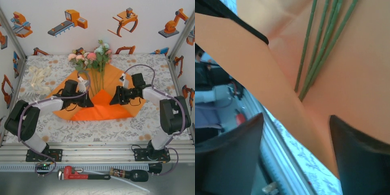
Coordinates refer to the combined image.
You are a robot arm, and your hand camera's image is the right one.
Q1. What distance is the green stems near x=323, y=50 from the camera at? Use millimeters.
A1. 209 mm.

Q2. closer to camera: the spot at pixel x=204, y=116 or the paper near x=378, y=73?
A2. The paper near x=378, y=73.

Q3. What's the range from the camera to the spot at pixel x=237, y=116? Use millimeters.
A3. 552 mm.

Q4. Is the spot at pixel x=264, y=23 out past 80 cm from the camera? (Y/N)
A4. N.

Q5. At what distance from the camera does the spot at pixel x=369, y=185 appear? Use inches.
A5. 2.7 in.

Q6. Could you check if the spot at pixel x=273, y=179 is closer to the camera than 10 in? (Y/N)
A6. N.

